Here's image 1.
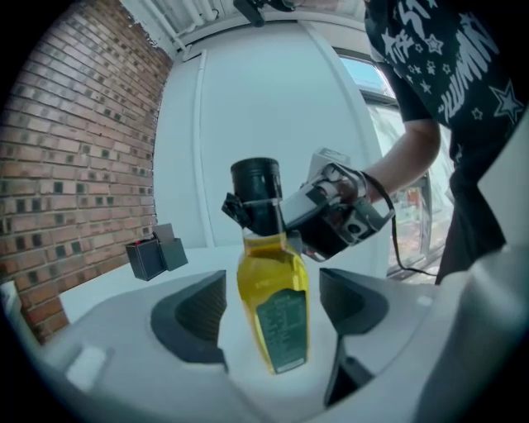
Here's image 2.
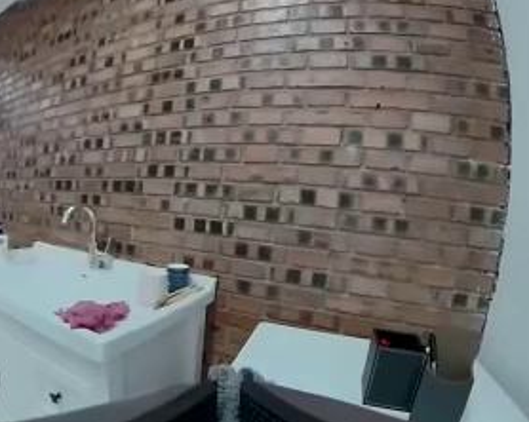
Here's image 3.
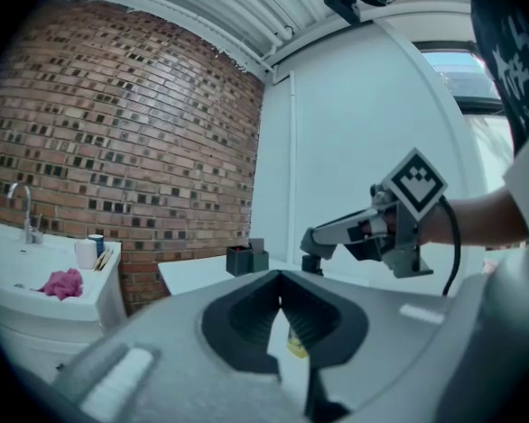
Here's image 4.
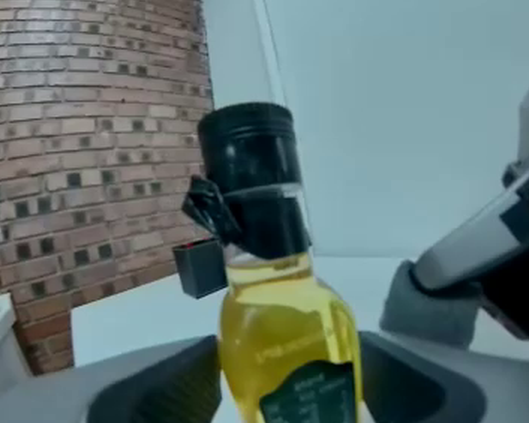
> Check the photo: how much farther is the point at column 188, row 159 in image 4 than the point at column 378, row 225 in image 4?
0.341 m
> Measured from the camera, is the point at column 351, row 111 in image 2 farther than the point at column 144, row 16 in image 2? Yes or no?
No
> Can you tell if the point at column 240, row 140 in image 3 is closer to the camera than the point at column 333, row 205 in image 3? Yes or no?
No
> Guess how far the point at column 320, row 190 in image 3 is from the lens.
0.708 m
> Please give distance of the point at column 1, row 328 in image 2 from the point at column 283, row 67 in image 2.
1.159 m
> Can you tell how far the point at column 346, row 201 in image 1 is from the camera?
0.151 m
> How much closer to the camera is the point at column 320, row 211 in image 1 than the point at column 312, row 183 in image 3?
0.598 m
